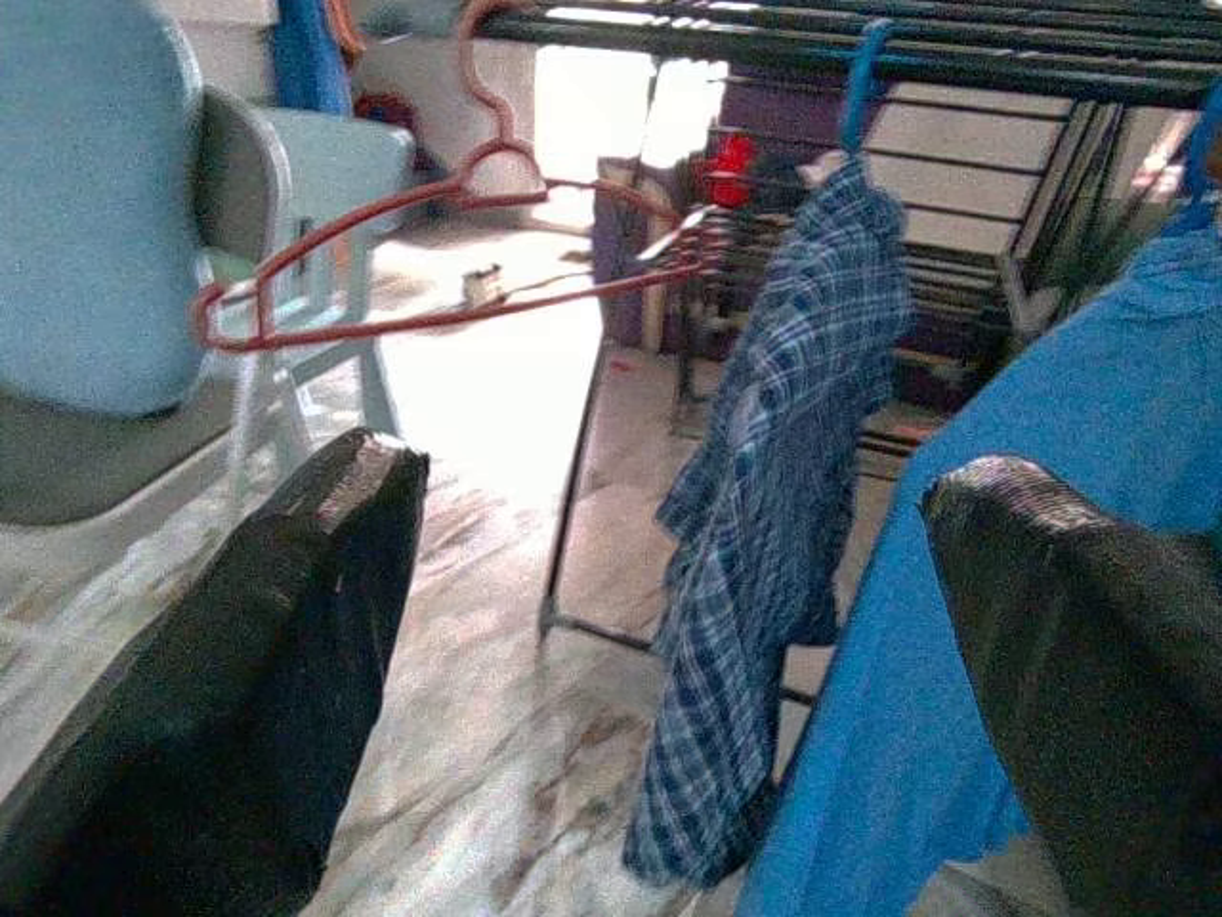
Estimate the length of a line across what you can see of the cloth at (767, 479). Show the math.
Actual size ≈ 42.0 cm
Edge pixels: (676, 878), (839, 171)
Apparent size = √((839 - 676)² + (878 - 171)²) = 726 px
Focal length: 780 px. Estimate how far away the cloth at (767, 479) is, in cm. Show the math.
Distance = focal length × actual size / apparent size = 780 × 42.0 / 726 = 45.1 cm
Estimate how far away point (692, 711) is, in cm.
44.8
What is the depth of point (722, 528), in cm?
42.2
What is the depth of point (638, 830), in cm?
47.2
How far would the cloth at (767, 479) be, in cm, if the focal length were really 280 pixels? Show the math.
Distance = focal length × actual size / apparent size = 280 × 42.0 / 726 = 16.2 cm
